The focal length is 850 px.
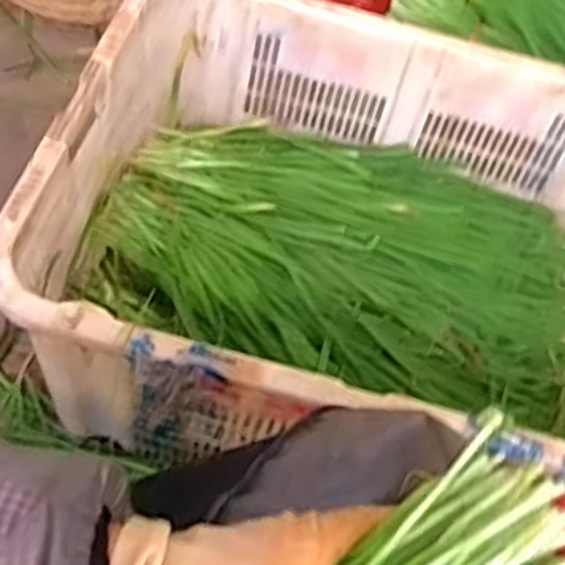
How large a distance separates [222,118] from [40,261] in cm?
35.5

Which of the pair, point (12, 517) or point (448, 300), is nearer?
point (12, 517)

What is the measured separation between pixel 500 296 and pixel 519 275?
0.156 feet

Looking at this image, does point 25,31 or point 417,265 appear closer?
point 417,265

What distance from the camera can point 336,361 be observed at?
0.908 metres

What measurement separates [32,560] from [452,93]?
0.756 m

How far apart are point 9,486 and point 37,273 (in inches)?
16.83

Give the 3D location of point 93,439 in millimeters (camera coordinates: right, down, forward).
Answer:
(-211, 174, 981)

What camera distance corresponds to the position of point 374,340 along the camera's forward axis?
92.3cm

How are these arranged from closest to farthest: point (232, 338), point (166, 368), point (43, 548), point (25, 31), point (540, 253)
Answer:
1. point (43, 548)
2. point (166, 368)
3. point (232, 338)
4. point (540, 253)
5. point (25, 31)

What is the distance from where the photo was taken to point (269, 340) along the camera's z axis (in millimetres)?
905

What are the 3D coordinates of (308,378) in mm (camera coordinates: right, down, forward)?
(21, 77, 699)

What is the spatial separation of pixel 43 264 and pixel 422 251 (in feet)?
1.423

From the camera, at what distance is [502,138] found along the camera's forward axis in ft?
3.362

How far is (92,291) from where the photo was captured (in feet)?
2.948

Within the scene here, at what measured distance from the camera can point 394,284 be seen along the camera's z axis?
3.164 ft

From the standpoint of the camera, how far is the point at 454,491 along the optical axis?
431 millimetres

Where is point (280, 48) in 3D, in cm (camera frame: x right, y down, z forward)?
(-0.2, -27.9, 98.6)

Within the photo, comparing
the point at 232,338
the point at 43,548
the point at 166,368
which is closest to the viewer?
the point at 43,548

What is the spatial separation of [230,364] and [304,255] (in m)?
0.289

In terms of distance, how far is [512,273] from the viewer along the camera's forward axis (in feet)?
3.373

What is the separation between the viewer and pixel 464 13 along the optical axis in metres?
1.206

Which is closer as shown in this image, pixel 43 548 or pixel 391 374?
pixel 43 548
